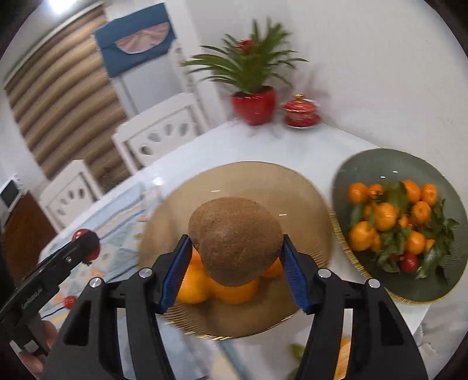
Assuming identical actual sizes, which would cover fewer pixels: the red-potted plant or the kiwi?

The red-potted plant.

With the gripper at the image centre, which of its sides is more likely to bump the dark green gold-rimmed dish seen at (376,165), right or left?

Right.

